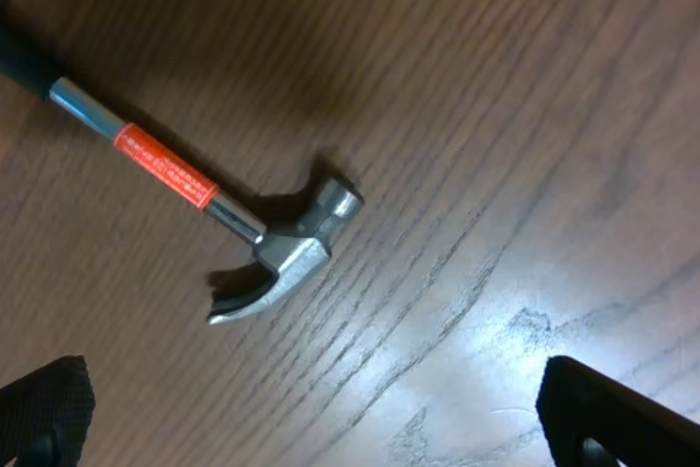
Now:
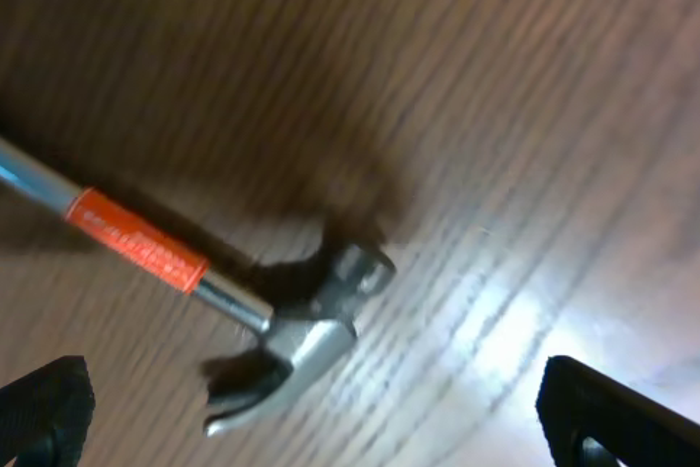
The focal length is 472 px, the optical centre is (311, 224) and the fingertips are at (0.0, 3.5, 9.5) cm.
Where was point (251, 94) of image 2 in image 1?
[260, 57]
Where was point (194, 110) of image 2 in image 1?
[216, 67]
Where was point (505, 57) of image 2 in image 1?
[460, 39]
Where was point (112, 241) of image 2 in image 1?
[147, 163]
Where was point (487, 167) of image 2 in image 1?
[443, 127]
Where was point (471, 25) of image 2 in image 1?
[435, 12]
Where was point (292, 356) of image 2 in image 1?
[278, 265]
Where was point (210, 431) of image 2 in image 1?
[212, 321]
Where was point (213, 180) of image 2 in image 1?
[227, 123]
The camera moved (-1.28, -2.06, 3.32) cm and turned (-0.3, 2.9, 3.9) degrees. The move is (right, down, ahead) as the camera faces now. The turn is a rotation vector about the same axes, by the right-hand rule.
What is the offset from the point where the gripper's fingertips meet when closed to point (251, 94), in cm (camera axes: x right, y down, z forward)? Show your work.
Match in image 1: (260, 57)
Lens distortion: small
Without the rotation = (260, 57) rotated by (0.3, -2.9, -3.9) degrees = (224, 58)
Parallax in y = 58 - 94 = -36 px
Pixels from centre = 58 - 224 = -166 px
Depth = (focal length * move down - pixels from centre * move ahead) / parallax = (472 * (-2.06) - (-166) * 3.32) / (-36) = (-972.32 - (-551.12)) / (-36) = -421.2 / (-36) = 11.7 cm
Right of the camera = (x - centre x) * depth / focal length = (251 - 311) * 11.7 / 472 = -1.5 cm
Down from the camera = (y - centre y) * depth / focal length = (94 - 224) * 11.7 / 472 = -3.2 cm
From the fingertips = (right, down, depth) - fingertips = (-1.5, -3.2, 11.7) - (0.0, 3.5, 9.5) = (-1.5, -6.7, 2.2) cm
Between the fingers? no
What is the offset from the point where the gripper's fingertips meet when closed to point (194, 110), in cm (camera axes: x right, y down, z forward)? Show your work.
Match in image 1: (216, 67)
Lens distortion: small
Without the rotation = (216, 67) rotated by (0.3, -2.9, -3.9) degrees = (180, 70)
Parallax in y = 70 - 110 = -40 px
Pixels from centre = 70 - 224 = -154 px
Depth = (focal length * move down - pixels from centre * move ahead) / parallax = (472 * (-2.06) - (-154) * 3.32) / (-40) = (-972.32 - (-511.28)) / (-40) = -461.04 / (-40) = 11.5 cm
Right of the camera = (x - centre x) * depth / focal length = (194 - 311) * 11.5 / 472 = -2.9 cm
Down from the camera = (y - centre y) * depth / focal length = (110 - 224) * 11.5 / 472 = -2.8 cm
From the fingertips = (right, down, depth) - fingertips = (-2.9, -2.8, 11.5) - (0.0, 3.5, 9.5) = (-2.9, -6.3, 2.0) cm
Between the fingers? no
